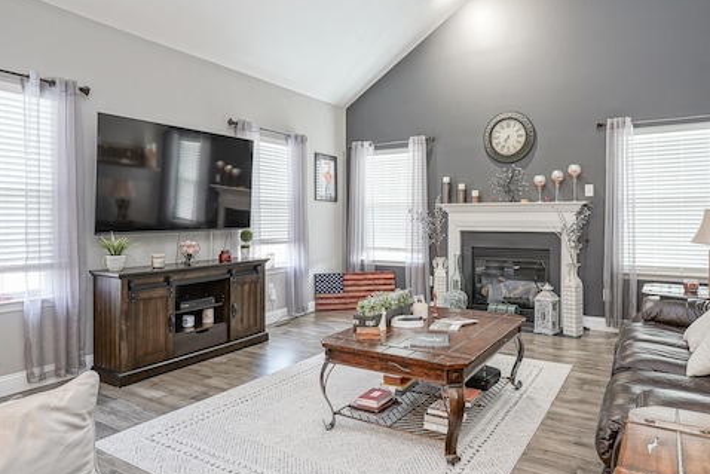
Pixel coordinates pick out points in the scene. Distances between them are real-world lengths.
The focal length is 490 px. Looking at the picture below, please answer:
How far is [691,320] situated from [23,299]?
189 inches

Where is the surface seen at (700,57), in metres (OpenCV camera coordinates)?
(3.43, -1.78, 4.68)

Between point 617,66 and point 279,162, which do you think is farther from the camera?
point 279,162

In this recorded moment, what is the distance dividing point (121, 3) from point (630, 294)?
5471mm

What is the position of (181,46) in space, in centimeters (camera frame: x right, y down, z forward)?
(-166, -183, 481)

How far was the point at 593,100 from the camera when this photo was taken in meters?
5.22

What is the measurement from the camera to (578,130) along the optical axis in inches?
209

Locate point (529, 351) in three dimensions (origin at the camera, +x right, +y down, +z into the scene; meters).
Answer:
(1.65, 1.08, 4.53)

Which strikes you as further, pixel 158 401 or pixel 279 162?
pixel 279 162

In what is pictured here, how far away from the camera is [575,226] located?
5.17m

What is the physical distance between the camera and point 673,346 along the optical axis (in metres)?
2.78

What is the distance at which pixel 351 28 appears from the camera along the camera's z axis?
5531mm

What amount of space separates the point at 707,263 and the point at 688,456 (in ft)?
14.8

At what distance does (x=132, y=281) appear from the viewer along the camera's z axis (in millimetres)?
3880

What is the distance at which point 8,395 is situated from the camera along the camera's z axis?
12.0ft

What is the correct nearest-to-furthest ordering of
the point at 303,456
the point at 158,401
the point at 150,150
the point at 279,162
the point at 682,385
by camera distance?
1. the point at 682,385
2. the point at 303,456
3. the point at 158,401
4. the point at 150,150
5. the point at 279,162

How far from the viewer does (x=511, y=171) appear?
567 cm

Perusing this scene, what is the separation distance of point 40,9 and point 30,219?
1588mm

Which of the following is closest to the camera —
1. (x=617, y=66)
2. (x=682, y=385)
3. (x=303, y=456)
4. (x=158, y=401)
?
(x=682, y=385)

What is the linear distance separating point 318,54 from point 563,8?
2.82 m

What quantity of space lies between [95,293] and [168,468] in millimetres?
2004

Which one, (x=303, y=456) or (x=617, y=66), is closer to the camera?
(x=303, y=456)

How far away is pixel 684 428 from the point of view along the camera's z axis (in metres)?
1.31
